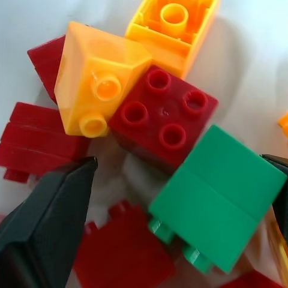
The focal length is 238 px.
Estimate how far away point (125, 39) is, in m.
0.093
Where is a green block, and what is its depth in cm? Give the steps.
Location: (218, 195)
Opposite edges: (186, 243), (252, 151)
Span in the image = sqrt((252 - 186)^2 + (243 - 151)^2) = 113 px
Actual span: about 3.9 cm
Distance = focal length * actual span / span in the image = 238 * 3.9 / 113 = 8.2 cm
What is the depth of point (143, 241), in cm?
8.9
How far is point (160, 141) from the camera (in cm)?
8.5
